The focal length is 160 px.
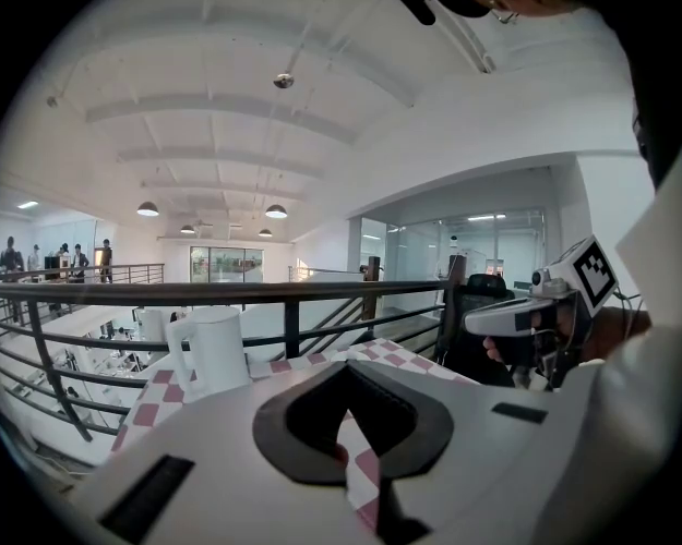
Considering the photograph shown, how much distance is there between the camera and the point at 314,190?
15.011ft

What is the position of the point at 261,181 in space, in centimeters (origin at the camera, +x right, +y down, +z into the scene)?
(-226.9, -262.1, 413.0)

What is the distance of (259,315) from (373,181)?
265.8cm

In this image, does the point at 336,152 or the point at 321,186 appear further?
the point at 321,186

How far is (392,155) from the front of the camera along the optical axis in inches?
83.59

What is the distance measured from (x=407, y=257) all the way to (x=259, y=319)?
156.24 inches

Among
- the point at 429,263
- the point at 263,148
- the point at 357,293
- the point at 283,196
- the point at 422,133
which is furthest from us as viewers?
the point at 283,196

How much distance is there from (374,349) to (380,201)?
235.5cm

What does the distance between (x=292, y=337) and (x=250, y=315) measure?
155.7 cm

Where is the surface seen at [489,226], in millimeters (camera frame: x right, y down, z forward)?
(3140, -1013, 2737)

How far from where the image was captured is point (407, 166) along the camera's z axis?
1910 millimetres

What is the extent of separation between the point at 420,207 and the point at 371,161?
4.152 ft

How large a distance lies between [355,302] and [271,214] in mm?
2817

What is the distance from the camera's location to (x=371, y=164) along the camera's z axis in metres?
2.533

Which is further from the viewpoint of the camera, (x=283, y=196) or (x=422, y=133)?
(x=283, y=196)

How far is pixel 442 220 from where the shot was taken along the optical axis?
3.432 meters

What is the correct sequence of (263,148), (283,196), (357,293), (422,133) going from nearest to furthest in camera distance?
(357,293) → (422,133) → (263,148) → (283,196)

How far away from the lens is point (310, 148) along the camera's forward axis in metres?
3.167

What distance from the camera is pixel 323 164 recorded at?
3734 mm

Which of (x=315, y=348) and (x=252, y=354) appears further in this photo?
(x=315, y=348)

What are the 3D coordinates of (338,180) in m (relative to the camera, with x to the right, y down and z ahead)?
(-0.051, -2.097, 3.474)

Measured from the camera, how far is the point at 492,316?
0.137 meters

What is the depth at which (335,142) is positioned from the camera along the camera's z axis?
2941 millimetres
